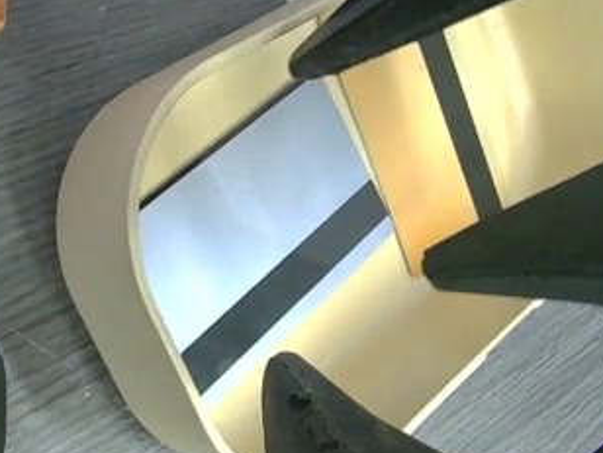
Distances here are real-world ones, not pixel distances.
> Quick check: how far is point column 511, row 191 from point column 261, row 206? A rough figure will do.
11 cm
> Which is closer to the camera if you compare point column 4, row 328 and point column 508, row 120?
point column 4, row 328
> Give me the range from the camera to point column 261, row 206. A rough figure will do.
23 cm
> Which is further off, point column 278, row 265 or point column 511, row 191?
point column 511, row 191
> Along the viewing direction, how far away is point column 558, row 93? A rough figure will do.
30 cm
